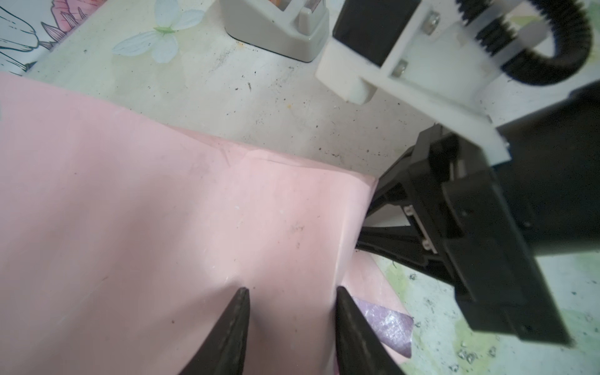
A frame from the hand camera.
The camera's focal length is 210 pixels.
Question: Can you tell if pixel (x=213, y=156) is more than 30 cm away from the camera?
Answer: No.

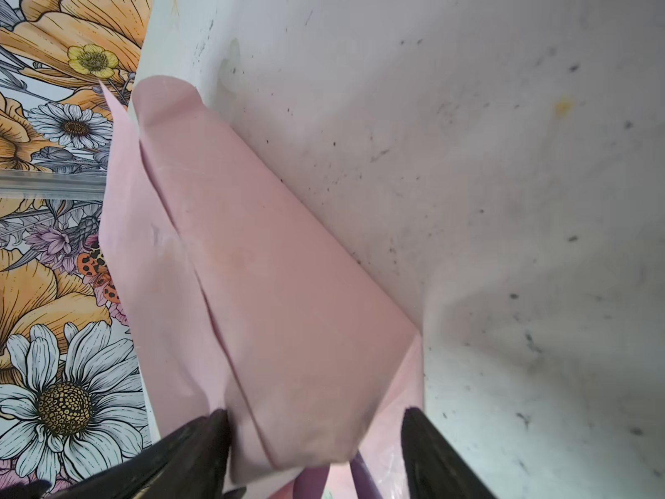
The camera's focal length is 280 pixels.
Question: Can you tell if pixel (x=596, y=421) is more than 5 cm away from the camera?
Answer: Yes.

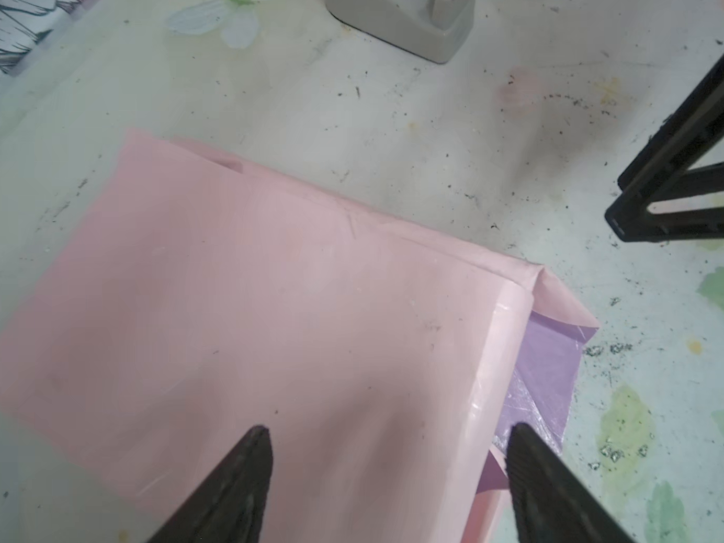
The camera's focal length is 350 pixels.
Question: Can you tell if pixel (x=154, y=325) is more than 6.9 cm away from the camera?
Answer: Yes.

